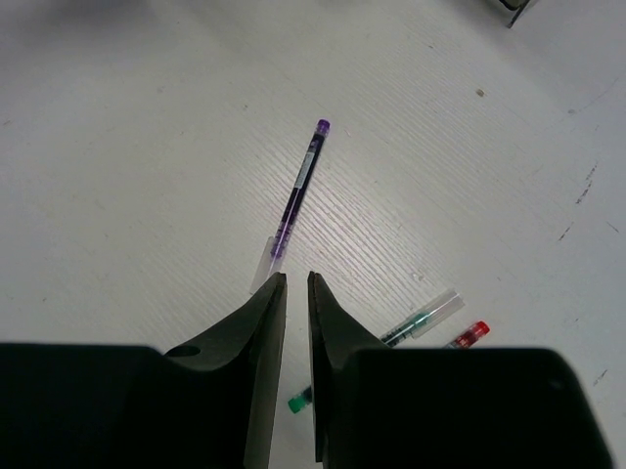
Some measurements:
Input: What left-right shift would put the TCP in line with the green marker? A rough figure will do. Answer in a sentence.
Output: The side offset from the fingertips to the green marker works out to 10 cm right.
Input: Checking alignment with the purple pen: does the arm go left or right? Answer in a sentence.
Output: With respect to the fingers, the purple pen is located on the left.
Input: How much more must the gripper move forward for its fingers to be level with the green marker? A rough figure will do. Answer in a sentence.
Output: The gripper's remaining advance to be level with the green marker is 6 cm.
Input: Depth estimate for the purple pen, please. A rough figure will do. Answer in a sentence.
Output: From the viewpoint of this photo, the purple pen is 28 cm away.
